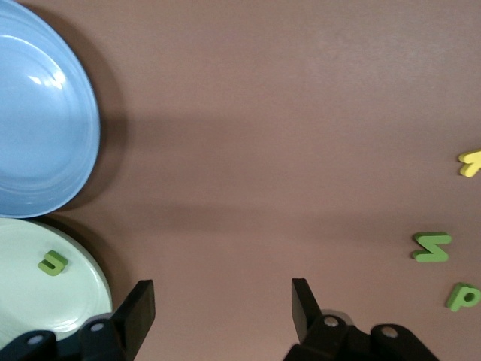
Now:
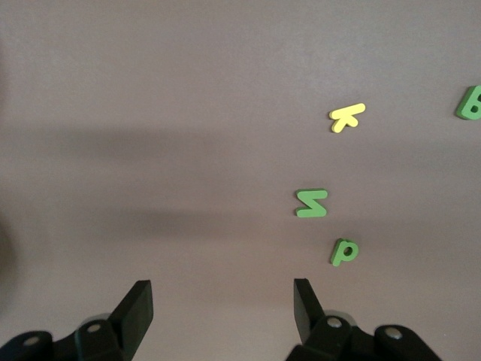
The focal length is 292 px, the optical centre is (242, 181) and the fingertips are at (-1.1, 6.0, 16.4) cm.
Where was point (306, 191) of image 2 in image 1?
[427, 236]
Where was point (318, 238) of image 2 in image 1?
[435, 282]
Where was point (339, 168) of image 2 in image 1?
[466, 213]
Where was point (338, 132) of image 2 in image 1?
[470, 177]
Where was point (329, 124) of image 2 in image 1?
[458, 167]
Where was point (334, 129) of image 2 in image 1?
[465, 173]
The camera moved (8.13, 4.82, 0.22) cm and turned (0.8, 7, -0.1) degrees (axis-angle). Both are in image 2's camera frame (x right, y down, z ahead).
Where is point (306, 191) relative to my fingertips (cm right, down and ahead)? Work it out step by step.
Same point in image 1: (427, 236)
Lens distortion: small
Without the rotation = (427, 236) rotated by (-0.8, -7, 0.1) degrees = (381, 237)
Shift in x = 381 - 306 = 75 px
Pixels from centre = 381 - 242 = 139 px
Depth = (focal length · move right - pixels from centre · move ahead) / shift = (292 · 8.13 - 139 · 0.22) / 75 = (2373.96 - 30.58) / 75 = 2343.38 / 75 = 31.2 cm
Right of the camera = (x - centre x) · depth / focal length = (306 - 242) · 31.2 / 292 = 6.8 cm
Down from the camera = (y - centre y) · depth / focal length = (191 - 181) · 31.2 / 292 = 1.1 cm
From the fingertips = (right, down, depth) - fingertips = (6.8, 1.1, 31.2) - (-1.1, 6.0, 16.4) = (7.9, -4.9, 14.8) cm
Would closing now pinch that exact spot? no
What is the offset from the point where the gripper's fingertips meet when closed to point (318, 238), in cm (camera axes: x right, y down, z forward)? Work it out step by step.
Same point in image 1: (435, 282)
Lens distortion: small
Without the rotation = (435, 282) rotated by (-0.8, -7, 0.1) degrees = (388, 280)
Shift in x = 388 - 318 = 70 px
Pixels from centre = 388 - 242 = 146 px
Depth = (focal length · move right - pixels from centre · move ahead) / shift = (292 · 8.13 - 146 · 0.22) / 70 = (2373.96 - 32.12) / 70 = 2341.84 / 70 = 33.5 cm
Right of the camera = (x - centre x) · depth / focal length = (318 - 242) · 33.5 / 292 = 8.7 cm
Down from the camera = (y - centre y) · depth / focal length = (238 - 181) · 33.5 / 292 = 6.5 cm
From the fingertips = (right, down, depth) - fingertips = (8.7, 6.5, 33.5) - (-1.1, 6.0, 16.4) = (9.8, 0.5, 17.1) cm
Would closing now pinch that exact spot? no
